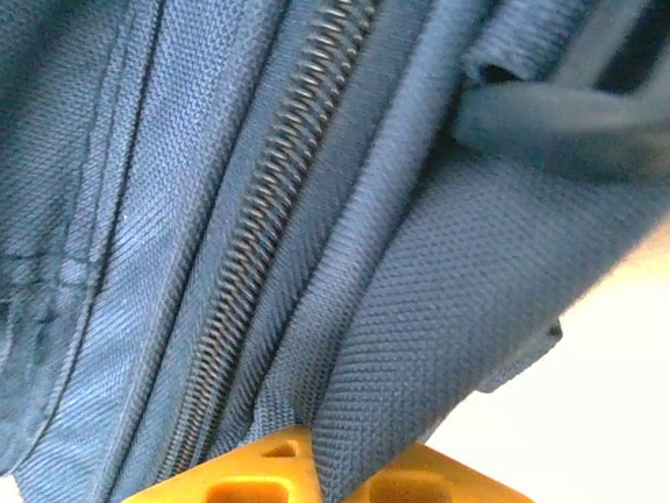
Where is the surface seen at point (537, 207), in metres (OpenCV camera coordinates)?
(0.024, -0.005, 0.065)

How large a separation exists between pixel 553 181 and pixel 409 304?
2.3 cm

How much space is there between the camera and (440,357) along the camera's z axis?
0.066 m

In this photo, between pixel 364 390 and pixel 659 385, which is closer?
pixel 364 390

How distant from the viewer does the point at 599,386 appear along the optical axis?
0.459 ft

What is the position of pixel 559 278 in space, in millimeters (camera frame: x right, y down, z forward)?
(27, 3, 65)

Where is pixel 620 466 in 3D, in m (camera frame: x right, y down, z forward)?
(0.073, 0.055, 0.137)

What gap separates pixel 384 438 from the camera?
0.069m

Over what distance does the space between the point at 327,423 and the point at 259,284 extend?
26 millimetres

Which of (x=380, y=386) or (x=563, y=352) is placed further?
(x=563, y=352)

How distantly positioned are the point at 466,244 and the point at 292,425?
0.045m

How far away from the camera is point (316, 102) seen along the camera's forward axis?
0.079 meters

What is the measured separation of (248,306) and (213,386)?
0.017 metres

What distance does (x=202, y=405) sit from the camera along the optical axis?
0.097 m

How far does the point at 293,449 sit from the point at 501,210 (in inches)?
1.81

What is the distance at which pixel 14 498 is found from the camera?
1.493 ft

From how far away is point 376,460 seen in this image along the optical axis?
0.069m

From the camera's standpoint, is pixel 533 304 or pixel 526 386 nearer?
pixel 533 304

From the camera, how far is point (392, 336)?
0.227ft

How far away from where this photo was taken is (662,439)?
0.131 meters
